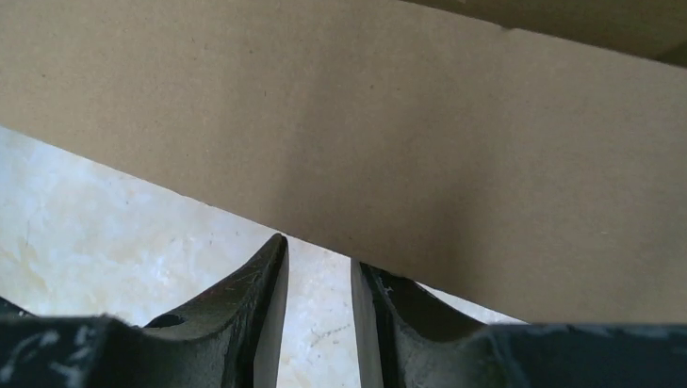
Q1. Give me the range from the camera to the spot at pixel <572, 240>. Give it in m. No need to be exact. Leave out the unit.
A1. 0.09

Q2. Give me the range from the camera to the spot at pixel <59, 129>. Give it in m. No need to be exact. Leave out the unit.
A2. 0.11

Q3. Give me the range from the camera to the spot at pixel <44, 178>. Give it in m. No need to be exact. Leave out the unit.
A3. 0.32

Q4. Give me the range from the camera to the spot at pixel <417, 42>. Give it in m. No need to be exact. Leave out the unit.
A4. 0.09

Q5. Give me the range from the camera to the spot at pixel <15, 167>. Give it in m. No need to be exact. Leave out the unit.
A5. 0.32

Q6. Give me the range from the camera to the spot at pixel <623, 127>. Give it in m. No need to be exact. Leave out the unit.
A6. 0.09

